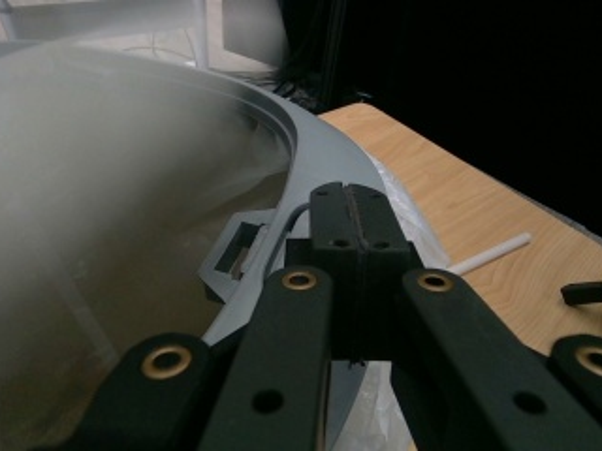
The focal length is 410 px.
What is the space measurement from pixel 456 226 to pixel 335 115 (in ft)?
0.954

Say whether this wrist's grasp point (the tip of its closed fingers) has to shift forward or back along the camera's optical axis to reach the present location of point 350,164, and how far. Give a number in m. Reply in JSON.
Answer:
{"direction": "forward", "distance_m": 0.036}

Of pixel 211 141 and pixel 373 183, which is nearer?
pixel 373 183

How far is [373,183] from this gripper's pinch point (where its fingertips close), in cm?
3.7

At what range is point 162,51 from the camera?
2100 mm

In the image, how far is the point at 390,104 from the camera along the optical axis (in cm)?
163.7

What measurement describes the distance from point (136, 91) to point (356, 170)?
0.415 feet

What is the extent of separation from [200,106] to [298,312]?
160 mm

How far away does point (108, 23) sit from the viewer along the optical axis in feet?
5.474

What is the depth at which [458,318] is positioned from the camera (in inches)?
2.55

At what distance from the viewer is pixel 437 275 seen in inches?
3.07

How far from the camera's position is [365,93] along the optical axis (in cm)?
175.6

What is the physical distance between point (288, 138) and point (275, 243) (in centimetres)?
7.6

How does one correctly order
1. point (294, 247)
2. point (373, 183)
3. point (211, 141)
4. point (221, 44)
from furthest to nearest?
1. point (221, 44)
2. point (211, 141)
3. point (373, 183)
4. point (294, 247)

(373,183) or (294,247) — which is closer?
(294,247)

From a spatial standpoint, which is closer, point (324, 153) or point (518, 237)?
point (324, 153)

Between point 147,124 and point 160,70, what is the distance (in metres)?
0.031

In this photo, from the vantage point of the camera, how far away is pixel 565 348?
0.190 feet

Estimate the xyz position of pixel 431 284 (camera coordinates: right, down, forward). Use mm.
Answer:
(25, 11, 77)

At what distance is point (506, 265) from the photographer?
46.7cm

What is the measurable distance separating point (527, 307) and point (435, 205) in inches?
6.75

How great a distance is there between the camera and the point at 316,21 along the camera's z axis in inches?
66.48

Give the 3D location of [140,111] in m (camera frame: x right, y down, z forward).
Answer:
(-0.082, -0.058, 0.211)

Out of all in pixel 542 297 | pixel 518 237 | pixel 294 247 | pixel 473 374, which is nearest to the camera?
pixel 473 374

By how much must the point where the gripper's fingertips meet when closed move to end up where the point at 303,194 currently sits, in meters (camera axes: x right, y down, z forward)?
(-0.014, -0.011, 0.011)

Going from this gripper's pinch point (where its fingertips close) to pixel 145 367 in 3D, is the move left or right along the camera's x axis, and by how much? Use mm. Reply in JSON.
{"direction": "left", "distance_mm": 37}

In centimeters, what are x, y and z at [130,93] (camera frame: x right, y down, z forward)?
(-8.4, -6.6, 20.6)
